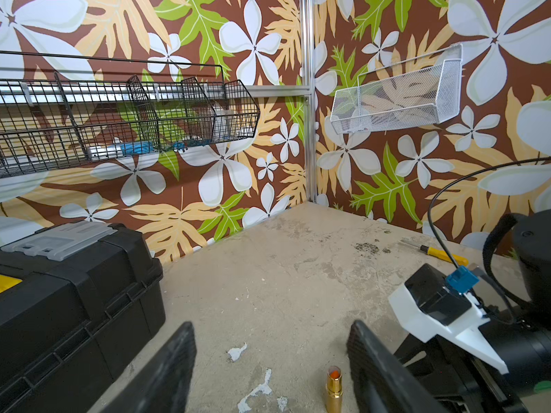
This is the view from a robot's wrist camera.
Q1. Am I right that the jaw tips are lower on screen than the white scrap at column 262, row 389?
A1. No.

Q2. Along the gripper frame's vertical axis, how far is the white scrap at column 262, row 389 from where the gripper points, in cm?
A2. For the arm to point straight at the white scrap at column 262, row 389, its up/down shift in the end effector's frame is 25.7 cm down.

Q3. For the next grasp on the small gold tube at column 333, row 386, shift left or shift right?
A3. Confirmed: right.

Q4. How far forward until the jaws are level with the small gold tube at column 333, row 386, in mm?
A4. That'd be 82 mm.

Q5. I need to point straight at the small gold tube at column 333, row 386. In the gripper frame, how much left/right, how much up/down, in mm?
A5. You'd move 66 mm to the right and 201 mm down.

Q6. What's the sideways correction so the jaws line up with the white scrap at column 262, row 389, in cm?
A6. My estimate is 1.7 cm to the left.

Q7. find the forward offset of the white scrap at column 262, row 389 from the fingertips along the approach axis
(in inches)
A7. Close to 4.2 in.

